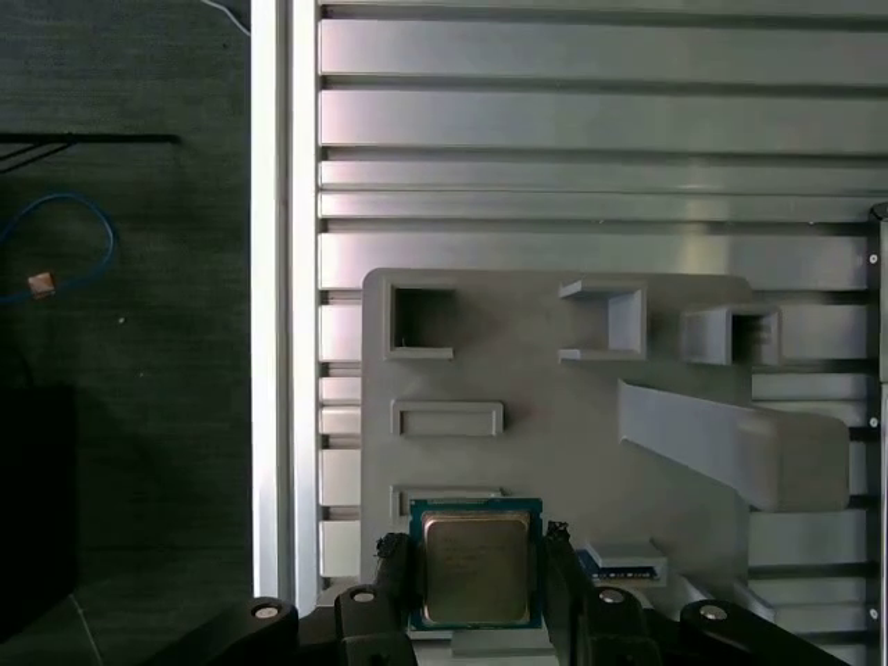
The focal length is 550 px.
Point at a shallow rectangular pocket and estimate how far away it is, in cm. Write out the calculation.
Position in the image: (447, 418)
Opposite edges: (391, 418), (504, 418)
Size in the image = 504 - 391 = 113 px
Physical size: about 5.9 cm
Distance from the camera = focal length * physical size / size in the image = 550 * 5.9 / 113 = 28.7 cm
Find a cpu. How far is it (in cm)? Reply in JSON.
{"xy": [476, 566], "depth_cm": 15.2}
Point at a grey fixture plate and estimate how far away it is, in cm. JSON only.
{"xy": [555, 444], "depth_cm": 30.3}
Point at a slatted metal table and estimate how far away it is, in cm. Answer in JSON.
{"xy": [555, 125], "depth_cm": 30.9}
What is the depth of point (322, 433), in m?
0.307
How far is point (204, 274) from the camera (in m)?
1.145
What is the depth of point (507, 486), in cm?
30.2
